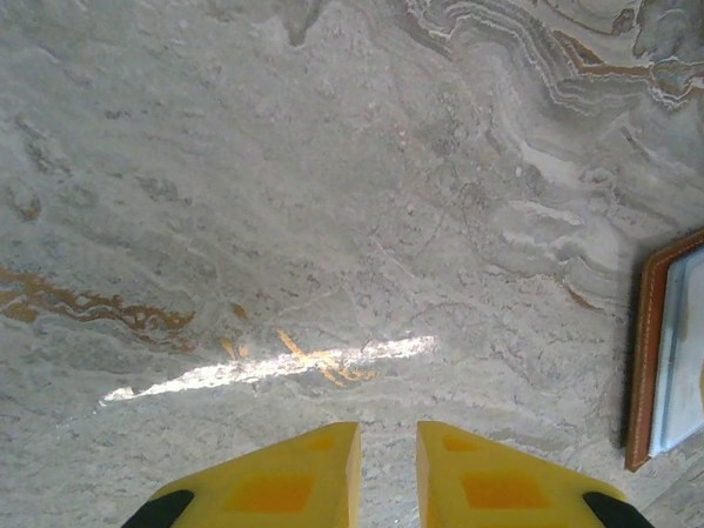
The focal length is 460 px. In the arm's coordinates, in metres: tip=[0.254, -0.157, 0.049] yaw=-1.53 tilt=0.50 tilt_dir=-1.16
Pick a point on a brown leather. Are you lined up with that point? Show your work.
Brown leather: at (659, 261)
Where the gripper would land: (324, 367)
Offset right in the image ≈ 0.130 m
Offset up in the image ≈ 0.017 m
Image right, in the arm's axes = (cos(yaw), sin(yaw)) = (cos(-1.53), sin(-1.53)) = (0.041, -0.999)
Image up, in the arm's axes = (-sin(yaw), cos(yaw)) = (0.999, 0.041)
Move = offset right × image right + offset up × image up = 0.130 × (0.041, -0.999) + 0.017 × (0.999, 0.041) = (0.022, -0.129) m
Target = tip + move = (0.254, -0.157) + (0.022, -0.129) = (0.276, -0.286) m
Length of the move = √(0.022² + (-0.129)²) = 0.131 m
Lined up (within 0.02 m)? 0.131 ≥ 0.02, so no
